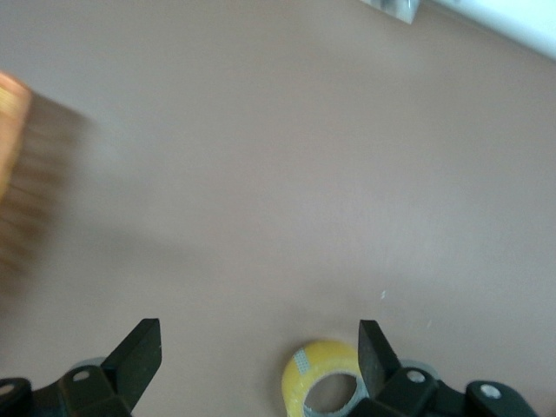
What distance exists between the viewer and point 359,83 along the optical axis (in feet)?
1.278

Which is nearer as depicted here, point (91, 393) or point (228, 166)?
point (91, 393)

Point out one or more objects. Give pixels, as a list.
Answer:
- tape [317, 381]

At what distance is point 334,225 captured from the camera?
38.9 centimetres

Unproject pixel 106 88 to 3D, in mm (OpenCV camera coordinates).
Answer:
(-184, -131, 353)

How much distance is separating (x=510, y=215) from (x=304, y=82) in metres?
0.304

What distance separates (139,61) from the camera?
0.357 m

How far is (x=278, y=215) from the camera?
0.380 m

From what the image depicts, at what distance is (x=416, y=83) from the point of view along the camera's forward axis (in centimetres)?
39.9

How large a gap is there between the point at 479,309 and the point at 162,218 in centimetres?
39.5

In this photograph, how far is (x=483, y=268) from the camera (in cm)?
41.4

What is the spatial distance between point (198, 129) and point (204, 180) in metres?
0.055

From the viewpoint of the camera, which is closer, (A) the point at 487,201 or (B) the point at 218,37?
(B) the point at 218,37

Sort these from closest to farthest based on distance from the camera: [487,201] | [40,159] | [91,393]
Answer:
[91,393] → [40,159] → [487,201]

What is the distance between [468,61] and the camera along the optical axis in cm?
40.7

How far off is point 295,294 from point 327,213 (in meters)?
0.100

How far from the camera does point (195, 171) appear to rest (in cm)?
36.8

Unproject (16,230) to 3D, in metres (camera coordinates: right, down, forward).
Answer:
(-0.271, 0.019, 0.343)
